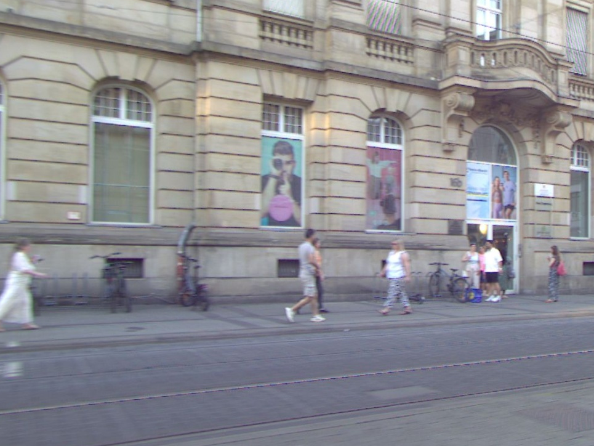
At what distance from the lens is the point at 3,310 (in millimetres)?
10778

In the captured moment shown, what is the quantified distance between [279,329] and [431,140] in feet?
33.3

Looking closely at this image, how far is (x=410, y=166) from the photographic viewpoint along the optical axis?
60.2 feet

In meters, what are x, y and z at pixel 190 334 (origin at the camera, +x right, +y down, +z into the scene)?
(-1.67, 1.72, 9.94)

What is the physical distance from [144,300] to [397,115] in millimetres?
8969

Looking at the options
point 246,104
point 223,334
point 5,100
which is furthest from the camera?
point 246,104

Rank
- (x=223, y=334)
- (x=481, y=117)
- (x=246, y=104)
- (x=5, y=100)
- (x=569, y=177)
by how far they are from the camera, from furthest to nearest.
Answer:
(x=569, y=177)
(x=481, y=117)
(x=246, y=104)
(x=5, y=100)
(x=223, y=334)

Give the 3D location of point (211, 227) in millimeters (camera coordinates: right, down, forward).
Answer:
(-2150, 100, 15974)

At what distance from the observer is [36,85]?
15.2m

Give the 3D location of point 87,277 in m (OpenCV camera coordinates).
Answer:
(-4.93, 1.27, 15.20)

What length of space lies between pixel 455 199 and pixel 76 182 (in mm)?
10893

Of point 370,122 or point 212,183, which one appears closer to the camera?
point 212,183

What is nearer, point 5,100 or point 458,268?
point 5,100

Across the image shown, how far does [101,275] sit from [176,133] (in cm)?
398

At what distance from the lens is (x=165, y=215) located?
16227mm

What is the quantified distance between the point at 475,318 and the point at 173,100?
948 cm

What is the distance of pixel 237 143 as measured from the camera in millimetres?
16371

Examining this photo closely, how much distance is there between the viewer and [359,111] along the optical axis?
17604 millimetres

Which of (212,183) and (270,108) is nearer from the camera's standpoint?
(212,183)

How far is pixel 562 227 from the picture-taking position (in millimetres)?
20793

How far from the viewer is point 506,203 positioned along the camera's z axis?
20398 mm

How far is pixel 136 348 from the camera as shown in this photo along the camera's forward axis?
8.82 m

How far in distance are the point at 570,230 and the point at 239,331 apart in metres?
17.7
